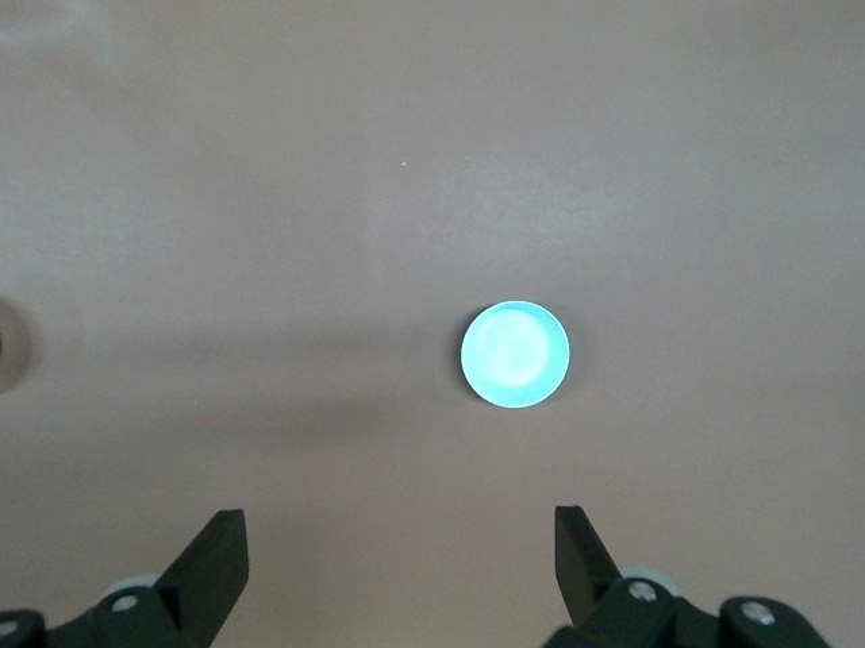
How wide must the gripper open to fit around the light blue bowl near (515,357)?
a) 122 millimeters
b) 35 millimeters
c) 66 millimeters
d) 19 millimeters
a)
